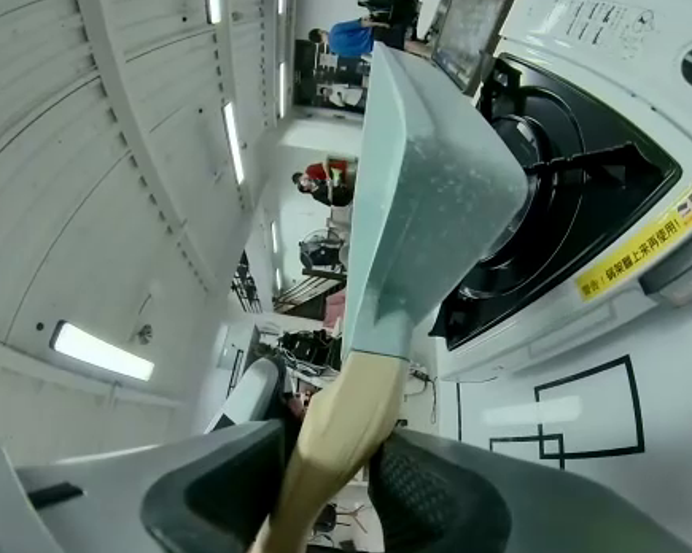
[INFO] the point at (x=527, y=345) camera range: 14.4 cm
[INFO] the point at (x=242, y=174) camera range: 343.6 cm
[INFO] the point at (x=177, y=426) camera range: 263.3 cm
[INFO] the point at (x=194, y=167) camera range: 284.8 cm
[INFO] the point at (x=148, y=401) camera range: 195.1 cm
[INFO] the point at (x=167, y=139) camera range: 215.6 cm
